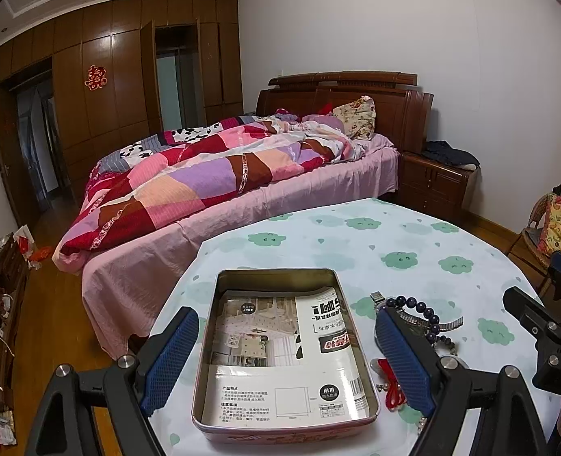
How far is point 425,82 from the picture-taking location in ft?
4.762

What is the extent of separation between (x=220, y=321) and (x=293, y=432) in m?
0.169

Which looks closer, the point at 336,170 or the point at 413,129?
the point at 336,170

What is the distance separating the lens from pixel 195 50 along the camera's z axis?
2.551 m

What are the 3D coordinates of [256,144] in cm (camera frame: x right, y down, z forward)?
(-12.8, -44.4, 127.7)

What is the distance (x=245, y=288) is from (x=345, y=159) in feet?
4.051

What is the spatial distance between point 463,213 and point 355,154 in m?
0.902

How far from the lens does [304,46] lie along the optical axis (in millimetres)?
2187

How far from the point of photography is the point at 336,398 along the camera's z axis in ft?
0.637

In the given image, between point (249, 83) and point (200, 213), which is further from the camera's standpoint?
point (249, 83)

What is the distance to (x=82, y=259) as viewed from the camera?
658 mm

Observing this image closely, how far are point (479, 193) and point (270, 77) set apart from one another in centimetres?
267.0

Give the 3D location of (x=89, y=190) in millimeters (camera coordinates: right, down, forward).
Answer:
(-1080, -227, 1103)

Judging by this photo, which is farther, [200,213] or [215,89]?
[215,89]

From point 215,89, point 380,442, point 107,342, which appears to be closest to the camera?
point 380,442

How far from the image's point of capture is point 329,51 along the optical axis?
199.4cm

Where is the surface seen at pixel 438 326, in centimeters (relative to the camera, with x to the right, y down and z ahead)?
(17.4, 10.7, 22.0)

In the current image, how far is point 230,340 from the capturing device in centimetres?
25.9

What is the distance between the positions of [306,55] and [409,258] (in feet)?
8.726

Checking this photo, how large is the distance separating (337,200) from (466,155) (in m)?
1.087

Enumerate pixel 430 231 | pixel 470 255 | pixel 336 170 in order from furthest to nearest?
pixel 336 170 → pixel 430 231 → pixel 470 255

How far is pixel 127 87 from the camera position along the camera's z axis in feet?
7.475

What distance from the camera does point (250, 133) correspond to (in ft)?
4.582
